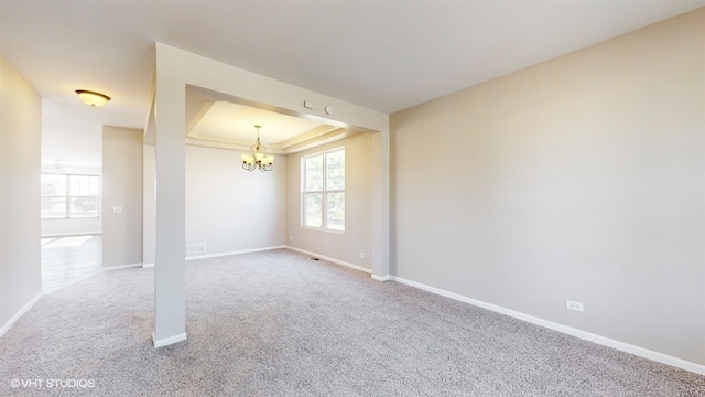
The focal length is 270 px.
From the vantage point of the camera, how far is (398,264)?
4.43 meters

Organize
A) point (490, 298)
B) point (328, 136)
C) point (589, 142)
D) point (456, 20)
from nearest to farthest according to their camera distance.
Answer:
point (456, 20), point (589, 142), point (490, 298), point (328, 136)

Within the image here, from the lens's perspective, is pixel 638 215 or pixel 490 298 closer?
pixel 638 215

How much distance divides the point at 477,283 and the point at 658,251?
5.36ft

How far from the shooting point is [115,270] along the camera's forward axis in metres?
5.02

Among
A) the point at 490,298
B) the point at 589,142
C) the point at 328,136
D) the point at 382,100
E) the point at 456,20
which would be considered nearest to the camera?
the point at 456,20

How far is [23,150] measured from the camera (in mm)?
3127

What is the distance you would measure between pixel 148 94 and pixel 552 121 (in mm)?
4869

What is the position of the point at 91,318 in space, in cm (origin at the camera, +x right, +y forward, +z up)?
(-288, 301, -132)

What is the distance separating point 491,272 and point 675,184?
5.71 feet

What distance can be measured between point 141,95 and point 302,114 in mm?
2212

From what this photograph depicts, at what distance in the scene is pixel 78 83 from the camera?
3.25 m

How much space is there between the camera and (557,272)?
2762mm

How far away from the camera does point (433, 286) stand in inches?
153

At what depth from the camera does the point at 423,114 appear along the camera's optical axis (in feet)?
13.3

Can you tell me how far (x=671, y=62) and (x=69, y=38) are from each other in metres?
5.04

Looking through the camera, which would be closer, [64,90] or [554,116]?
[554,116]

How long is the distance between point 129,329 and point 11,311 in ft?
4.32

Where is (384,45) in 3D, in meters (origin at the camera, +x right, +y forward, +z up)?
(0.30, 2.54, 1.42)

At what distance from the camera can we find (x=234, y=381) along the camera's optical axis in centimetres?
196

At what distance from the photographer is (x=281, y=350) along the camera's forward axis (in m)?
2.38

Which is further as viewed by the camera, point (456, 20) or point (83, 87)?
point (83, 87)

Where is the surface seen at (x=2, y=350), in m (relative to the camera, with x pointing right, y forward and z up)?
(-3.02, 2.35, -1.31)
